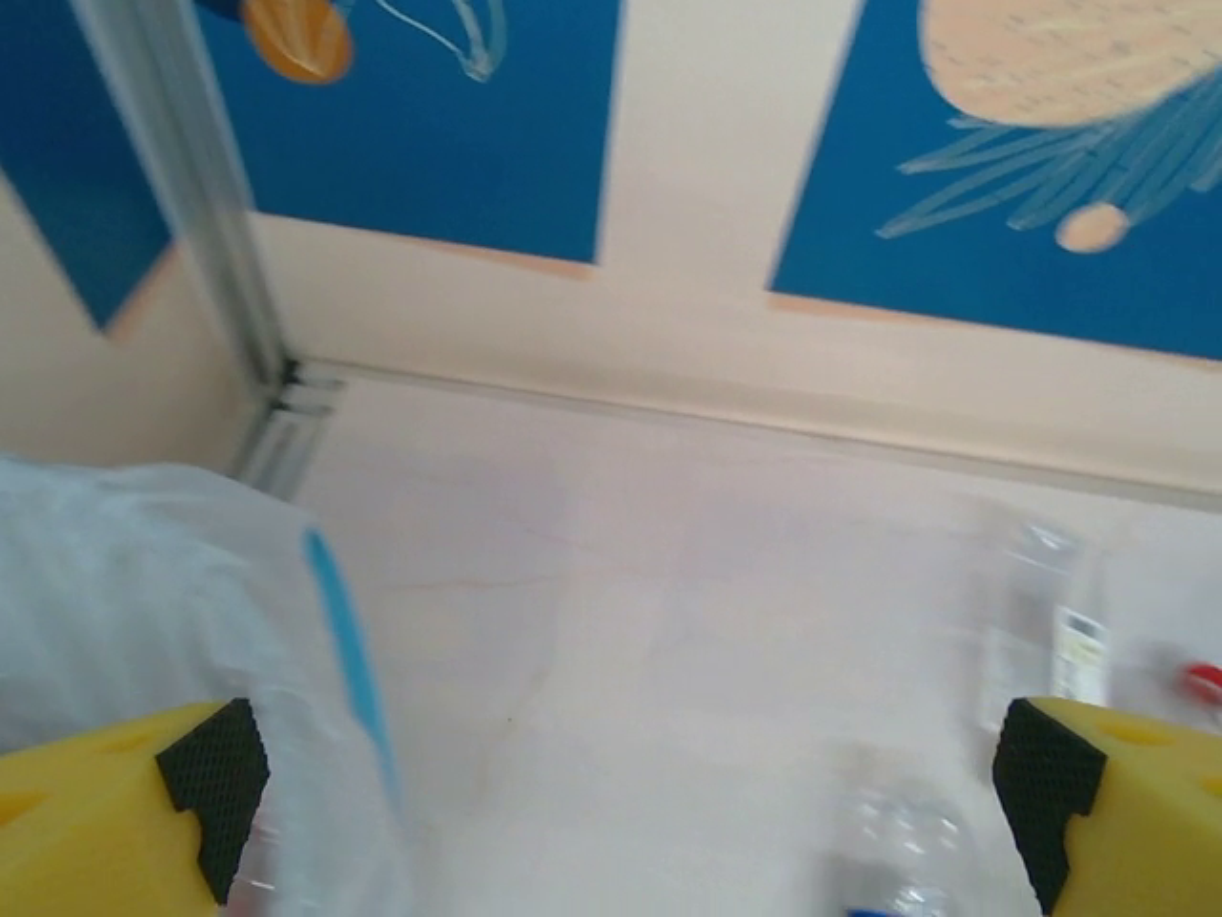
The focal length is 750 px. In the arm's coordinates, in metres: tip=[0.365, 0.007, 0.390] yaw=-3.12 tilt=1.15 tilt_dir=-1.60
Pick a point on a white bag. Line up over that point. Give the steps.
White bag: pixel (163, 587)
Where the gripper would land: below the picture
Gap right in the picture ≈ -0.129 m
Gap up in the picture ≈ 0.086 m
Picture right, in the arm's axes = (cos(yaw), sin(yaw)) = (cos(-3.12), sin(-3.12)) = (-1.000, -0.022)
Picture up, in the arm's axes = (-sin(yaw), cos(yaw)) = (0.022, -1.000)
Move = gap right × picture right + gap up × picture up = -0.129 × (-1.000, -0.022) + 0.086 × (0.022, -1.000) = (0.131, -0.083) m
New position = tip + move = (0.365, 0.007) + (0.131, -0.083) = (0.496, -0.076) m
Distance to move = √(0.131² + (-0.083)²) = 0.155 m
Lined up before moving (within 0.02 m)? 0.155 ≥ 0.02, so no
